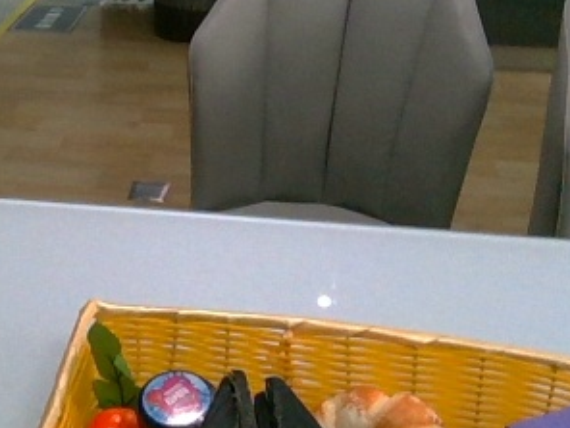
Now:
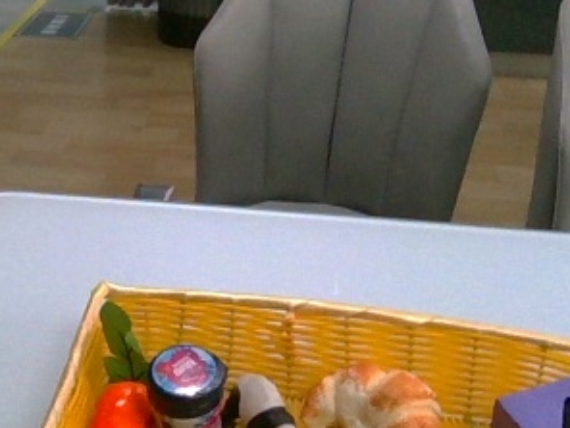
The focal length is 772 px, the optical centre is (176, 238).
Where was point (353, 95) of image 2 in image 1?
[351, 94]
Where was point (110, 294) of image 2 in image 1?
[99, 313]
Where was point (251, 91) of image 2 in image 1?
[247, 90]
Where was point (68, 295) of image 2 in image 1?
[57, 309]
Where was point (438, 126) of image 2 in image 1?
[438, 126]
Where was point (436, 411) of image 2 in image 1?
out of view
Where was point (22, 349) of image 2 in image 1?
[8, 368]
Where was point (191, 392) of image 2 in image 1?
[184, 422]
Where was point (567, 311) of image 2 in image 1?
out of view
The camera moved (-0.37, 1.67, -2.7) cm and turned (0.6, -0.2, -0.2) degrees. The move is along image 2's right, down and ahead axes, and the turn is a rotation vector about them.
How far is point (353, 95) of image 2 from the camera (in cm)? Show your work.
Match in image 1: (351, 94)
Lens distortion: small
With the camera's turn undone = (351, 94) rotated by (-0.6, 0.2, 0.2) degrees = (354, 103)
Shift in y = 103 − 95 = 8 px, too small to triangulate
Depth ≈ 117.2 cm
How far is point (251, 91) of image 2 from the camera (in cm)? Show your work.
Match in image 1: (247, 90)
Lens distortion: small
With the camera's turn undone = (247, 90) rotated by (-0.6, 0.2, 0.2) degrees = (250, 99)
Shift in y = 99 − 91 = 8 px, too small to triangulate
Depth ≈ 120.4 cm
